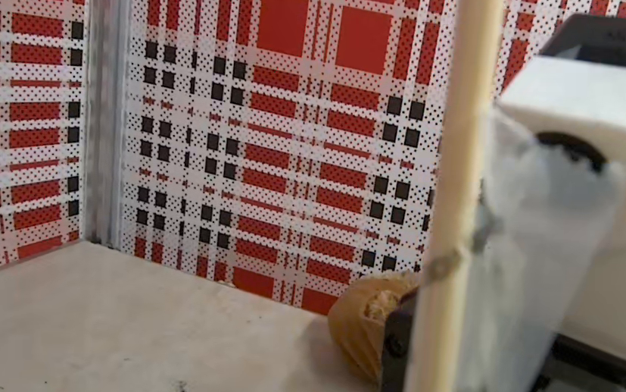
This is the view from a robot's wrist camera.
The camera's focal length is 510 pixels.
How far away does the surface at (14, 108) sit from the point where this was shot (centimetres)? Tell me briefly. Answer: The distance between the lens and the surface at (14, 108) is 70.8 centimetres.
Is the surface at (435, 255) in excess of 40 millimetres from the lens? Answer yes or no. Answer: yes
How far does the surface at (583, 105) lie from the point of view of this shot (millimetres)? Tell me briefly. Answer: Seen from the camera, the surface at (583, 105) lies at a depth of 88 millimetres.
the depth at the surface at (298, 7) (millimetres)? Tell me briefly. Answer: The distance between the lens and the surface at (298, 7) is 685 millimetres.
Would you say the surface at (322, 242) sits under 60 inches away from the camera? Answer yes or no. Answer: yes
